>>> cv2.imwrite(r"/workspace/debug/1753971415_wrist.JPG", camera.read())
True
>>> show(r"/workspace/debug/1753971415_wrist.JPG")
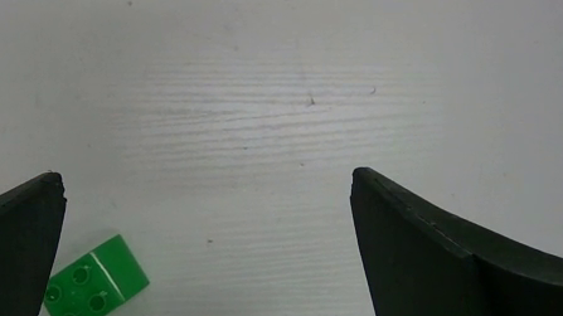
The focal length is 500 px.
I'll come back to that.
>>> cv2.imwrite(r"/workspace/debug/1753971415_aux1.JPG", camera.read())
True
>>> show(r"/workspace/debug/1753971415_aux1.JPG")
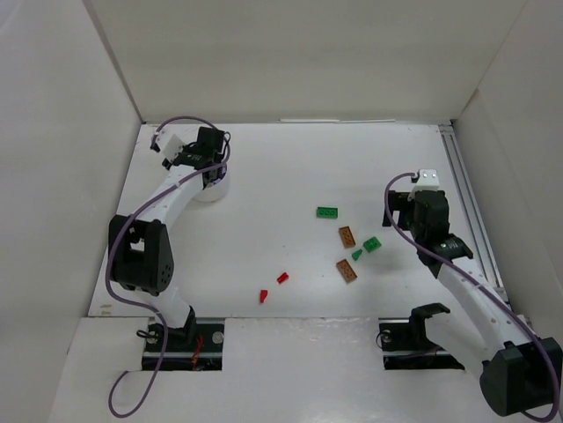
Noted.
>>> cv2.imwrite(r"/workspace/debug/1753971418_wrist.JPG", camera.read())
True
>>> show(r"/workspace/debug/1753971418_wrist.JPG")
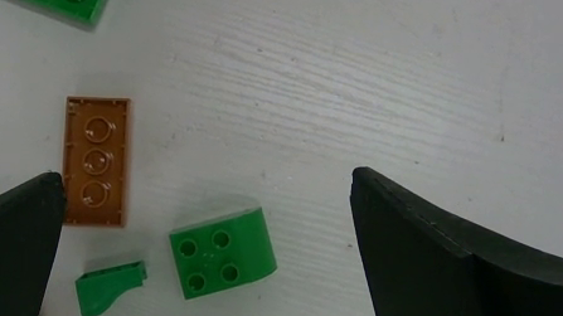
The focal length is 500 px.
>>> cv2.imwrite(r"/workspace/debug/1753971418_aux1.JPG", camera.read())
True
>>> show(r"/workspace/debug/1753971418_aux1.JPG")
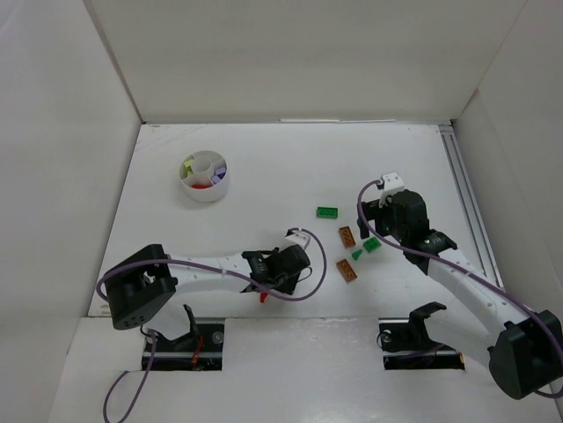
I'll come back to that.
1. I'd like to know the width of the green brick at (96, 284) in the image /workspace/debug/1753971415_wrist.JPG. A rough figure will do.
31 mm
